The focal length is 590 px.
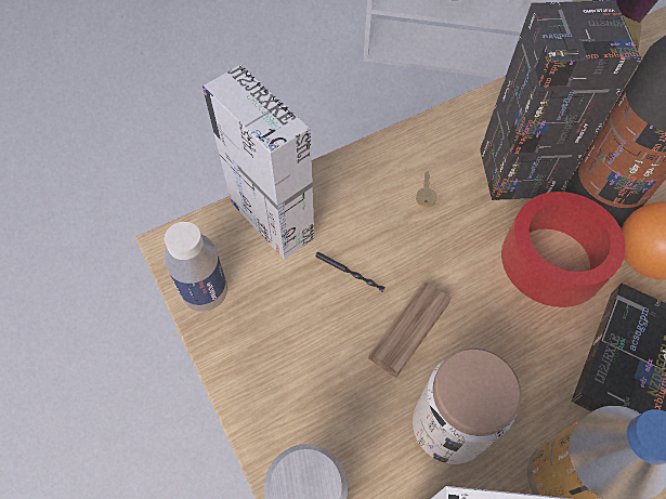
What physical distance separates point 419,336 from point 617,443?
7.86 inches

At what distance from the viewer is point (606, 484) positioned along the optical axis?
37.9cm

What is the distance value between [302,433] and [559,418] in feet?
0.746

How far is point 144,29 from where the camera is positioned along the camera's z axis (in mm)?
2086

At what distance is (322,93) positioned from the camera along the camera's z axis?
194.0cm

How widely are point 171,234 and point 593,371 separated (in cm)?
38.5

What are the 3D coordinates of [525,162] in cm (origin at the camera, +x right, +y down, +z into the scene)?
(19.1, -8.6, 58.0)

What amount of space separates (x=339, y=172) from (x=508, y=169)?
0.181m

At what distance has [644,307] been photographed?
54.6cm

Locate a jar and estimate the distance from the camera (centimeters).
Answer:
(466, 405), 41.0 centimeters

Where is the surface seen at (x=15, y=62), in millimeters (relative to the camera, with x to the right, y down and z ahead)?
(-1084, -640, 2000)

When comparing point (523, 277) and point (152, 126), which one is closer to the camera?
point (523, 277)

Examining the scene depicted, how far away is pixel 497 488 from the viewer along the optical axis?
0.490 meters

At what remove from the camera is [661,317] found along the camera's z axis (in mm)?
541

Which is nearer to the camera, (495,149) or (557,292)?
(557,292)

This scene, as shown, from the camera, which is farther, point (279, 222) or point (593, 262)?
point (593, 262)

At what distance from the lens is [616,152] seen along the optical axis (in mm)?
536

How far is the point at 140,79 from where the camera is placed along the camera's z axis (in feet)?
6.445

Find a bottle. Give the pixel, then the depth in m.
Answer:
(608, 458), 0.375 m

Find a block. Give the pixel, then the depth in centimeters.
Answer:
(409, 328), 54.1 centimeters
